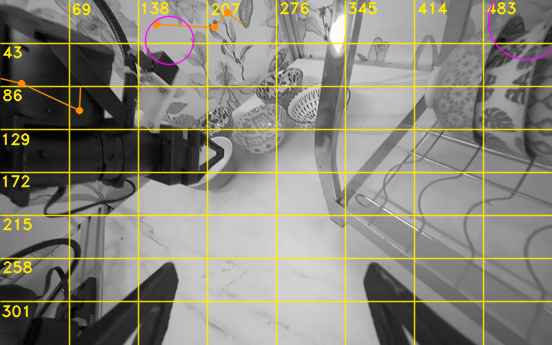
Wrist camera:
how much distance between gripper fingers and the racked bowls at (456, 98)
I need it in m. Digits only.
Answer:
0.243
